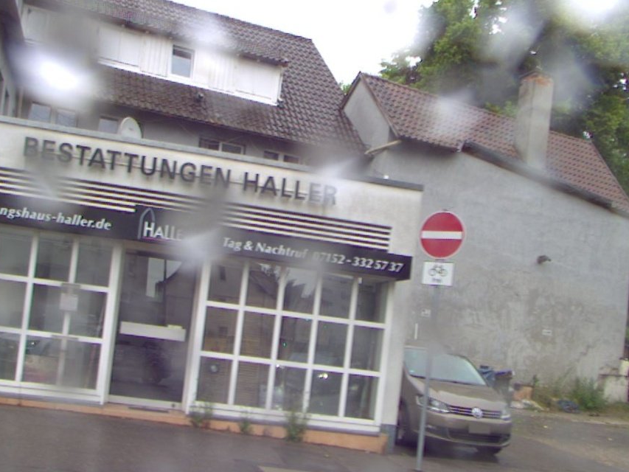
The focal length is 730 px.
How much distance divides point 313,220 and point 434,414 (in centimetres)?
344

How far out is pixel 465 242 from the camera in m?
9.41

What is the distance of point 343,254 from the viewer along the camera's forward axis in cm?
1001

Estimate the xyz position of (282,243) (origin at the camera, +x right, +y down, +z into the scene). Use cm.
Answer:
(-46, 11, 998)

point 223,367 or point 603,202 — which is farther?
point 603,202

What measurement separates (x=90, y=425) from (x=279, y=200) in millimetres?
4071

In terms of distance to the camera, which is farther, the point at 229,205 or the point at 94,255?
the point at 229,205

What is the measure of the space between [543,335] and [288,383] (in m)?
14.9

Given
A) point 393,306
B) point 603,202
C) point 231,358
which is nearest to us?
point 231,358

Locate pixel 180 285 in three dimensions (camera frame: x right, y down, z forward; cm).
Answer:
(-279, 98, 1486)

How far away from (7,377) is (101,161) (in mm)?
3180

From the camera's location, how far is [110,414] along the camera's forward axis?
9.30 m

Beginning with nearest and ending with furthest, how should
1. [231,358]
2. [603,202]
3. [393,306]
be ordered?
[231,358], [393,306], [603,202]

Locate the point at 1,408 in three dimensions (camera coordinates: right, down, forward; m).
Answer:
(-3.95, 2.09, 8.76)

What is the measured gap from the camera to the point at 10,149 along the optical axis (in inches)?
388

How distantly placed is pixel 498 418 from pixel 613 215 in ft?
50.4

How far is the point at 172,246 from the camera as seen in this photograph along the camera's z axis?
31.7 ft

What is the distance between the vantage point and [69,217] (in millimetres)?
9235

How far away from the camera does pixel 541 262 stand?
23568 millimetres

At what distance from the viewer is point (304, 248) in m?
10.1

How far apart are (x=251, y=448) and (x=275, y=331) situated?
5.14 ft

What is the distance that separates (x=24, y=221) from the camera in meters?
9.15
